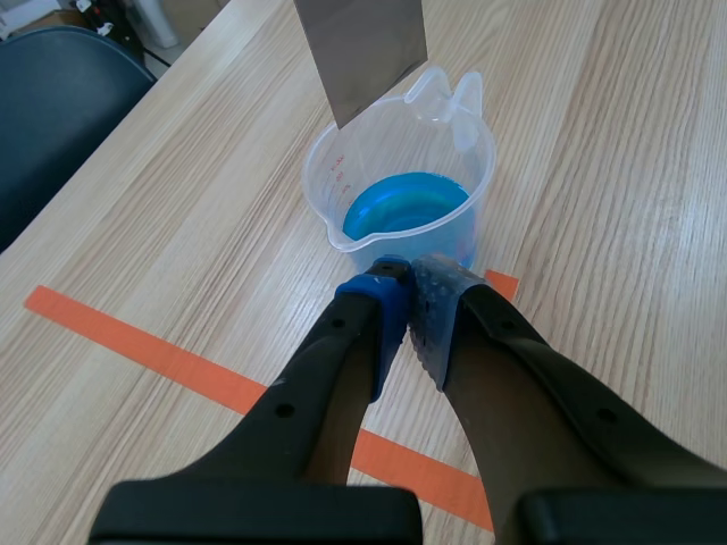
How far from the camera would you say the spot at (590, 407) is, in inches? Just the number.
2.7
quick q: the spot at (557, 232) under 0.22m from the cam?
no
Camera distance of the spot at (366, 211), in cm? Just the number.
27.2
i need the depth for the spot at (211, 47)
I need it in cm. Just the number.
47.5
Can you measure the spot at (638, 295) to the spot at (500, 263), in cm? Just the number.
7.6
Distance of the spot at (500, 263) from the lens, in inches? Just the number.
10.7
